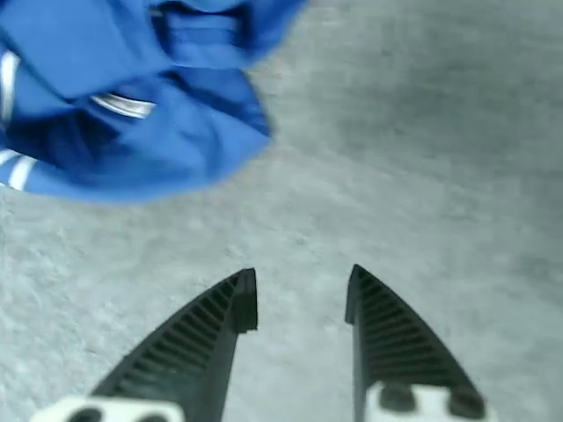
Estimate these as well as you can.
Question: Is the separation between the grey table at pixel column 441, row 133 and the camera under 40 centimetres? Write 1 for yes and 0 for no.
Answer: 1

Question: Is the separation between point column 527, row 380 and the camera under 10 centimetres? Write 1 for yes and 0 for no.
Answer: 0

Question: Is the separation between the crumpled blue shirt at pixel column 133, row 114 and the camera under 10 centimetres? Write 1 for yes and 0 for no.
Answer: 0

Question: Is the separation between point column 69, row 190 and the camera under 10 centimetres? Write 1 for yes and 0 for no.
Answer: 0

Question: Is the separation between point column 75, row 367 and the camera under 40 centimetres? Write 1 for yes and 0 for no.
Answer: 1

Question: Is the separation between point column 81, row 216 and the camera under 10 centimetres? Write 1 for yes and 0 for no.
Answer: 0

